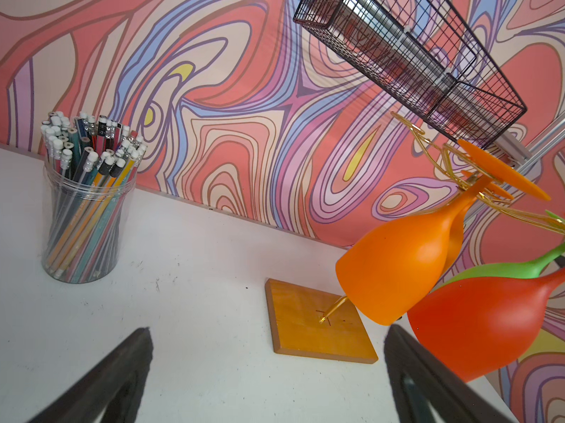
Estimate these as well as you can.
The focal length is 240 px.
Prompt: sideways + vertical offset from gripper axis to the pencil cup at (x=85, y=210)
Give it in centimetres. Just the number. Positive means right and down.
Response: (-18.6, 2.7)

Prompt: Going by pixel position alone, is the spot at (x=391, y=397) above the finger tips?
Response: no

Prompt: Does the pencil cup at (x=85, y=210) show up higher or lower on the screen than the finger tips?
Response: higher

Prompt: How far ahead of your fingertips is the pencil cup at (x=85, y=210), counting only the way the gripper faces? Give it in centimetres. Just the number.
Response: 16.5

